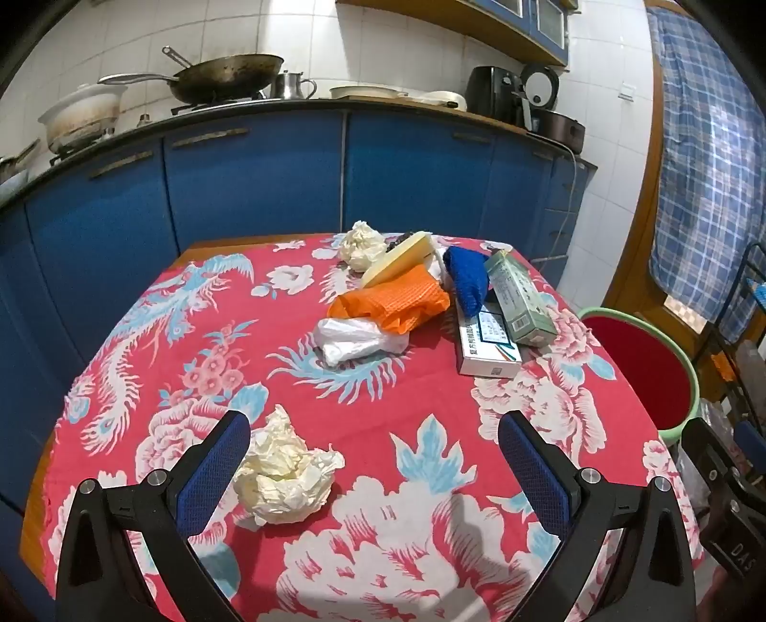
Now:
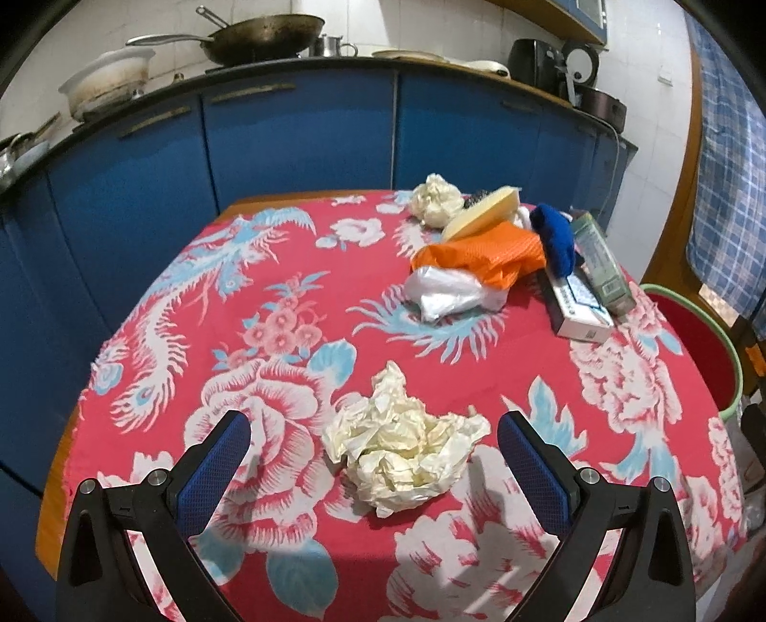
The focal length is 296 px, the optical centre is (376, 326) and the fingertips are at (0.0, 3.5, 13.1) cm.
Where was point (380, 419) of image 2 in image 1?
[260, 450]
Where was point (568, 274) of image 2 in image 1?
[477, 313]
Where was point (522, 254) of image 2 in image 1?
[418, 300]
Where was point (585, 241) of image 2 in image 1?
[498, 278]
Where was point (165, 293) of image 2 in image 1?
[125, 336]
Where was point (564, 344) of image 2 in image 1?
[467, 382]
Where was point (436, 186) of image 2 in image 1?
[361, 233]
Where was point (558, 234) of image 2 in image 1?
[461, 276]
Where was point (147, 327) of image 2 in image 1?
[110, 367]
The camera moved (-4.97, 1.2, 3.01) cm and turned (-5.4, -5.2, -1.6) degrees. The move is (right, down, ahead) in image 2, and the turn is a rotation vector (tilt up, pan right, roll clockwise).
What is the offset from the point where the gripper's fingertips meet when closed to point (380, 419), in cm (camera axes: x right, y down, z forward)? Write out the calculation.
In image 1: (260, 450)
Lens distortion: too large to triangulate
Depth ≈ 11.1 cm
Right of the camera = (x - centre x) × depth / focal length = (380 - 376) × 11.1 / 296 = 0.1 cm
Down from the camera = (y - centre y) × depth / focal length = (419 - 326) × 11.1 / 296 = 3.5 cm
Offset = (right, down, depth) - fingertips = (0.1, 3.5, 11.1) - (0.0, 3.5, 13.1) = (0.1, 0.0, -2.0) cm
Between the fingers? yes
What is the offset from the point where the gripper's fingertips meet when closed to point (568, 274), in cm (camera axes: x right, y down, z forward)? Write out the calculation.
In image 1: (477, 313)
Lens distortion: too large to triangulate
Depth ≈ 20.3 cm
Right of the camera ≈ 15.8 cm
Down from the camera ≈ -4.2 cm
Offset = (right, down, depth) - fingertips = (15.8, -4.2, 20.3) - (0.0, 3.5, 13.1) = (15.8, -7.7, 7.2) cm
Between the fingers? no
